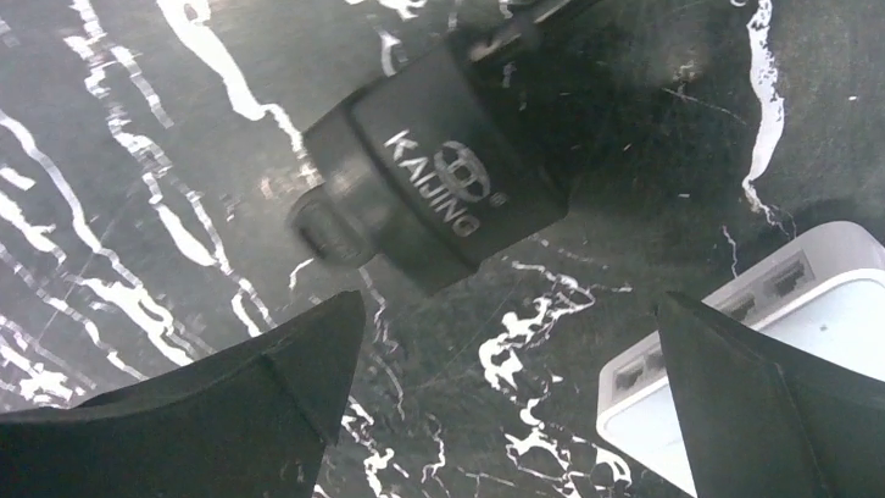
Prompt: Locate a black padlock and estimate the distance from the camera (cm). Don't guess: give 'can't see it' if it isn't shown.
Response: (440,181), 13 cm

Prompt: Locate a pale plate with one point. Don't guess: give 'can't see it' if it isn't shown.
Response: can't see it

